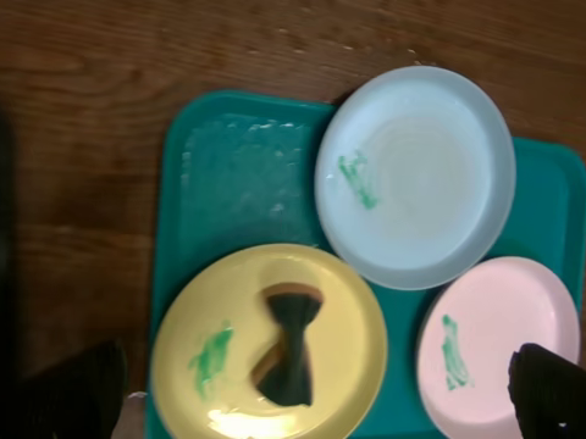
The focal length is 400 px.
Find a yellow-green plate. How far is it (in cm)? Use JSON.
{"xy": [216, 337], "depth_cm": 31.8}
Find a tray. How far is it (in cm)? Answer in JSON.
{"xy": [243, 138], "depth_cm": 31.7}
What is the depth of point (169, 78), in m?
0.301
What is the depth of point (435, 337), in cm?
37.7
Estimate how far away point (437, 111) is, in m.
0.345
